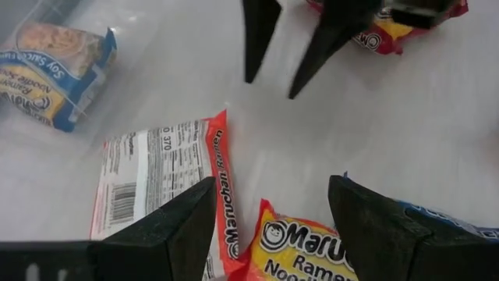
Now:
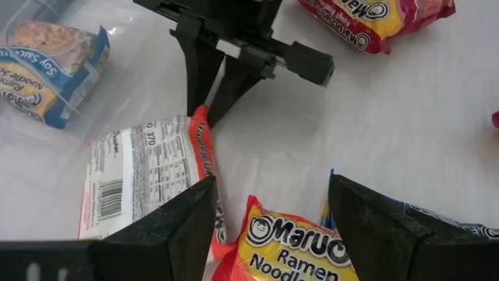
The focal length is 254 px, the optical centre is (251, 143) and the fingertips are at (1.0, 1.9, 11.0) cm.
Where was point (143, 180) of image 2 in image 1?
[156, 185]
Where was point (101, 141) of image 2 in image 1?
[117, 142]
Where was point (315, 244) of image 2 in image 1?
[332, 250]
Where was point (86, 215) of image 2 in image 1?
[98, 217]
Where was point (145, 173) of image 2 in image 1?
[159, 179]
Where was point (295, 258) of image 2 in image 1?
[311, 265]
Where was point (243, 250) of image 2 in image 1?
[257, 256]
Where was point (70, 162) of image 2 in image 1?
[80, 165]
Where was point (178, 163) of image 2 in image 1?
[193, 171]
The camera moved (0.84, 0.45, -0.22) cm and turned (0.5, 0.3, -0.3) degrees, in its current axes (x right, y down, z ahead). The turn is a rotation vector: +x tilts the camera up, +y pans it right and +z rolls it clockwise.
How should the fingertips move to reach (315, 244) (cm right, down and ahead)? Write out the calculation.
In image 1: (332, 250)
Lens distortion: small
With the camera's turn undone = (332, 250) rotated by (-0.5, -0.3, 0.3) degrees = (330, 253)
Disparity in x = 330 − 315 = 15 px
Pixels from centre = 330 − 251 = 79 px
Depth = (focal length × move right − pixels from centre × move ahead) / disparity = (254 × 0.84 − 79 × (-0.22)) / 15 = (213.36 − (-17.38)) / 15 = 230.74 / 15 = 15.4 cm
Right of the camera = (x − centre x) × depth / focal length = (315 − 251) × 15.4 / 254 = 3.9 cm
Down from the camera = (y − centre y) × depth / focal length = (244 − 143) × 15.4 / 254 = 6.1 cm
From the fingertips = (right, down, depth) − fingertips = (3.9, 6.1, 15.4) − (1.0, 1.9, 11.0) = (2.9, 4.2, 4.4) cm
Between the fingers? no
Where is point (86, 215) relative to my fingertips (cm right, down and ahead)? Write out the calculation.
In image 1: (98, 217)
Lens distortion: small
With the camera's turn undone = (98, 217) rotated by (-0.5, -0.3, 0.3) degrees = (95, 219)
Disparity in x = 95 − 86 = 9 px, too small to triangulate
Estimated depth ≈ 18.7 cm
Right of the camera ≈ -12.3 cm
Down from the camera ≈ 5.4 cm
From the fingertips = (right, down, depth) − fingertips = (-12.3, 5.4, 18.7) − (1.0, 1.9, 11.0) = (-13.3, 3.5, 7.7) cm
Between the fingers? no
